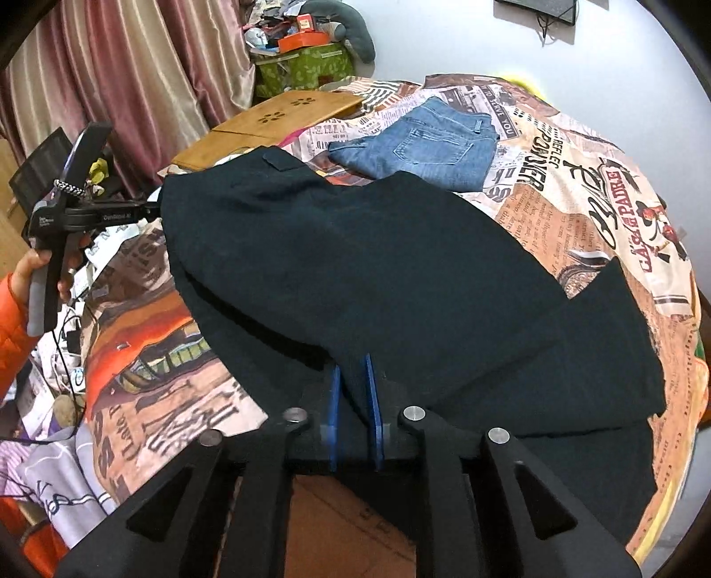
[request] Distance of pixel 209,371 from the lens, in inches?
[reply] 5.2
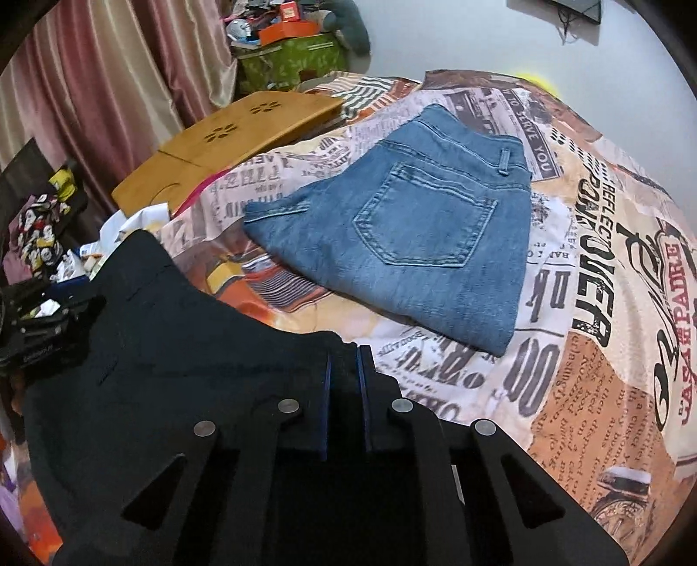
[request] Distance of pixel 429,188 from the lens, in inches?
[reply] 9.9
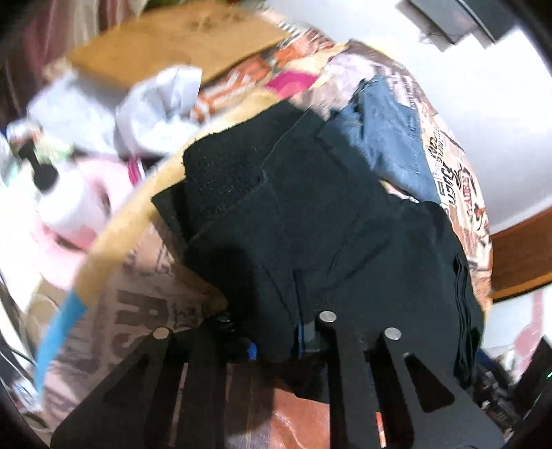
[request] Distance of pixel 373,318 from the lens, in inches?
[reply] 5.5
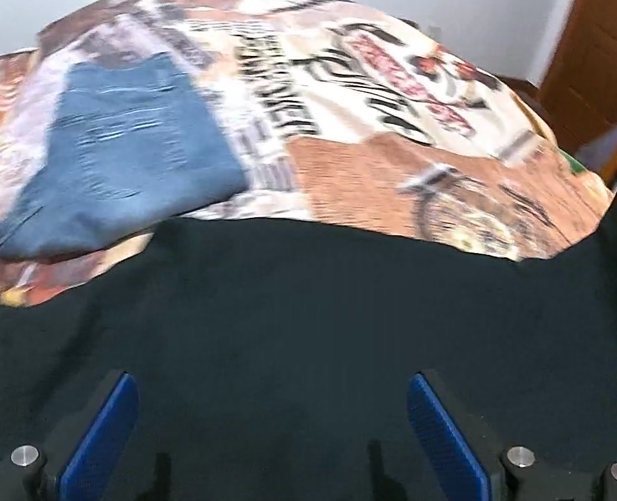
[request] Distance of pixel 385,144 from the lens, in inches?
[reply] 14.9
